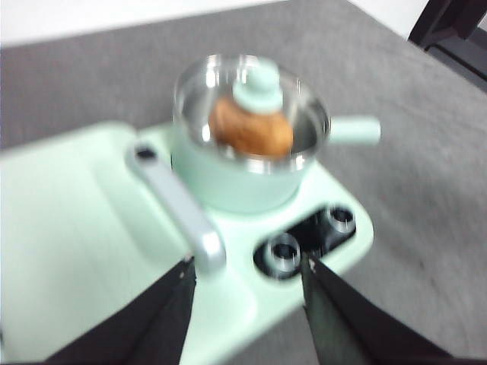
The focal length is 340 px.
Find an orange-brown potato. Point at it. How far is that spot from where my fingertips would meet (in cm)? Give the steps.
Where the fingertips would meet: pixel (252, 265), depth ~ 12.3 cm
Orange-brown potato: pixel (251, 127), depth ~ 33.1 cm
Forward = object depth - fingertip depth = 33.1 - 12.3 = 20.8 cm
Right of the fingertips ~ 0.1 cm
Down from the fingertips ~ -8.3 cm
Distance = sqrt(forward**2 + right**2 + down**2) = sqrt(20.8**2 + 0.1**2 + (-8.3)**2) = 22.4 cm
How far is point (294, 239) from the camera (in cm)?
34.2
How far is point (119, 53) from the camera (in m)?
0.576
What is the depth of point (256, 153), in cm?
33.5
